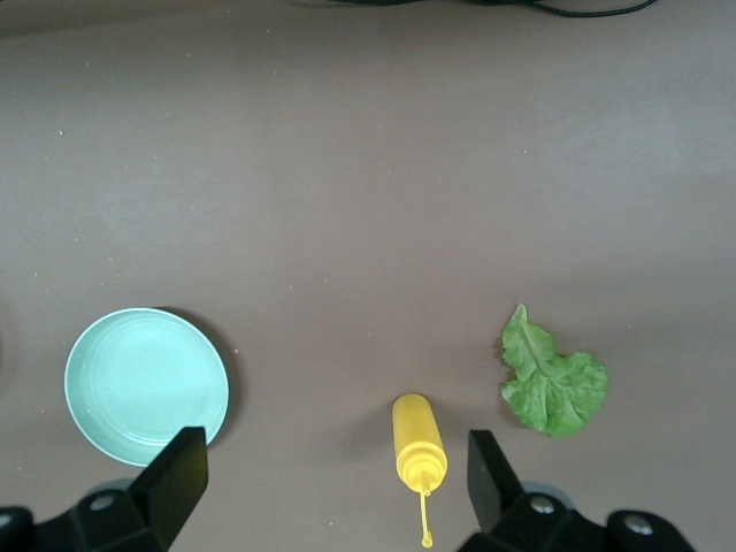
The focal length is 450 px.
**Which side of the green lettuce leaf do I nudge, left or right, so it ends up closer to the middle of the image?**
right

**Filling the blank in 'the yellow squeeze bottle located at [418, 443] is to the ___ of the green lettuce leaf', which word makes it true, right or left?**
left

